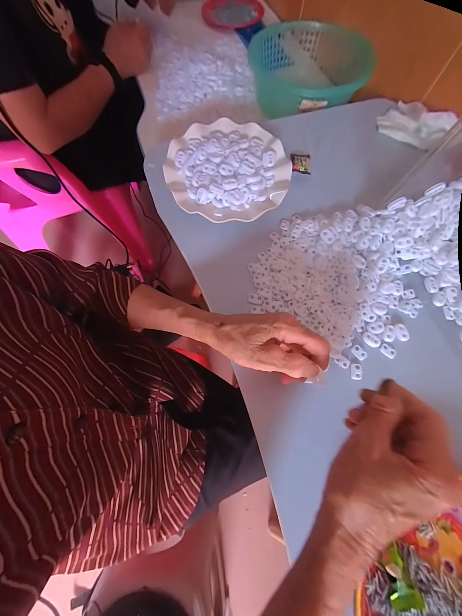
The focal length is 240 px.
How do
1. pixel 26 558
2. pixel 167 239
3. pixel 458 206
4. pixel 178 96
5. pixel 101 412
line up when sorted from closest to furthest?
pixel 26 558 → pixel 101 412 → pixel 458 206 → pixel 178 96 → pixel 167 239

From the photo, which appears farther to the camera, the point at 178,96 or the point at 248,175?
the point at 178,96

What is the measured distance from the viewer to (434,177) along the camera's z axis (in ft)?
1.02

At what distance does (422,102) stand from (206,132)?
37.8 centimetres

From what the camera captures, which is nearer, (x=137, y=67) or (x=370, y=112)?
(x=370, y=112)

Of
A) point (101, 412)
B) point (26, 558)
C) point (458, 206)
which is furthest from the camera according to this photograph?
point (458, 206)

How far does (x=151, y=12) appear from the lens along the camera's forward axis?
0.62m

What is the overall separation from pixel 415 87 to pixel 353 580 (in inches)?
33.97

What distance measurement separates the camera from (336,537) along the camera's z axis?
0.15m

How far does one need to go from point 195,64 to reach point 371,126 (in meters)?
0.42

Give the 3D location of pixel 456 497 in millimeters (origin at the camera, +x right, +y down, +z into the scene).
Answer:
(139, 117, 146)

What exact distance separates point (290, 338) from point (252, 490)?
2.829ft

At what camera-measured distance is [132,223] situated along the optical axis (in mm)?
943

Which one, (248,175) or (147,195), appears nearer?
(248,175)

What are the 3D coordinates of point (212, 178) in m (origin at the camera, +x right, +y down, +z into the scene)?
(-0.027, -0.183, 0.336)

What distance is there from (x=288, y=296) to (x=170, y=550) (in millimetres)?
720

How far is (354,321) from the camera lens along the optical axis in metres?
0.30

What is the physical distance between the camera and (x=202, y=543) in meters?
0.63

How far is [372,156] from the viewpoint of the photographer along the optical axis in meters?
0.40

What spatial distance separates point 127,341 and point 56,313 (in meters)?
0.13

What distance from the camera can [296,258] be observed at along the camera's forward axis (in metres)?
0.32

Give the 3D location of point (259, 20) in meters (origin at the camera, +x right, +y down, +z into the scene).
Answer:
(0.070, -0.718, 0.592)

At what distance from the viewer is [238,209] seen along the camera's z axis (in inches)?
12.93
